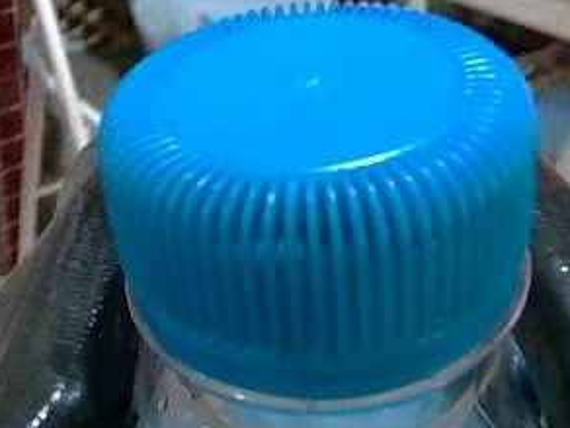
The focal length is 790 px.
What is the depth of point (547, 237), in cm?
7.1
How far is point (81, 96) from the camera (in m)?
0.996
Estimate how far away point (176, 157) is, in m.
0.059
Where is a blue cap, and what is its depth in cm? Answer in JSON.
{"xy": [319, 172], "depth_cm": 5.6}
